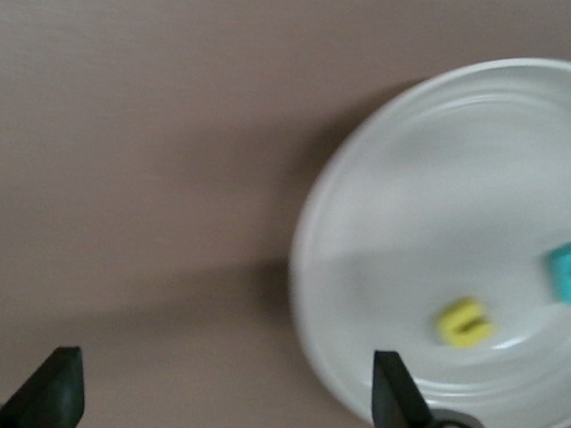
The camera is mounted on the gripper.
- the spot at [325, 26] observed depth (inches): 8.9
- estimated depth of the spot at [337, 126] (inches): 9.4
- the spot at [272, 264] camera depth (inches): 10.1
